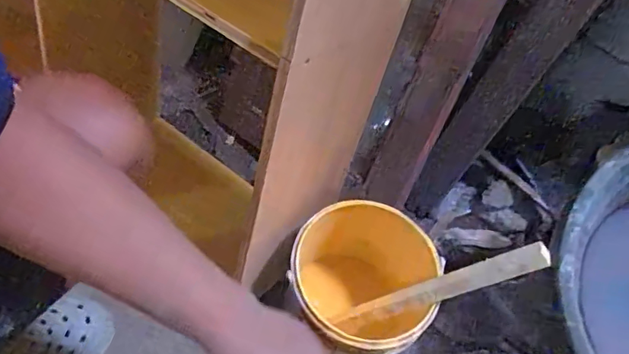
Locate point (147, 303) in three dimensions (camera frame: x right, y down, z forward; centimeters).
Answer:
(-12.9, 9.8, 36.7)

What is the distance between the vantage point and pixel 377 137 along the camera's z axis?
2.331ft

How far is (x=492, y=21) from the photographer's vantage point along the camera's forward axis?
0.538m

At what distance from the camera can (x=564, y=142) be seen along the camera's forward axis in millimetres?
782

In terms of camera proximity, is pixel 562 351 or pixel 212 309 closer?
pixel 212 309

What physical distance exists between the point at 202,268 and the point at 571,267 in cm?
41.6

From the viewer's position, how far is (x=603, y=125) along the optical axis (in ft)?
2.472

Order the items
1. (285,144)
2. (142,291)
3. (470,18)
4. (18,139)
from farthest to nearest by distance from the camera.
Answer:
1. (285,144)
2. (470,18)
3. (142,291)
4. (18,139)

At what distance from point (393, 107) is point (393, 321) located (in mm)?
299

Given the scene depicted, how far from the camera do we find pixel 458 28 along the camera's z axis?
0.567 meters

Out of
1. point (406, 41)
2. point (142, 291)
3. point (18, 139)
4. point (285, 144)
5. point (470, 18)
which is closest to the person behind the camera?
point (18, 139)

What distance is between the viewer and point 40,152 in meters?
0.313

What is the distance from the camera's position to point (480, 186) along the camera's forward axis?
2.780ft

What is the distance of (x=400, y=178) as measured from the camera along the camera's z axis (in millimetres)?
730

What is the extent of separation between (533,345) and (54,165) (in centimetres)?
67.5

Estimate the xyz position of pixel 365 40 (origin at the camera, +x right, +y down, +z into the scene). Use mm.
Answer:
(52, -137, 479)

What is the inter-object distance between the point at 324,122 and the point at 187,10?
0.239 metres

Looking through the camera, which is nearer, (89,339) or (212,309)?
(212,309)

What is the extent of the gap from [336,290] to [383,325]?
129 mm

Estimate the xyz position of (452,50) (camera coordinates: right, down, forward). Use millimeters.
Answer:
(173, -158, 598)

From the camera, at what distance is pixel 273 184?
0.731 meters

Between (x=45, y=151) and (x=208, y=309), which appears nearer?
(x=45, y=151)

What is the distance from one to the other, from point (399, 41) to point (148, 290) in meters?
0.432
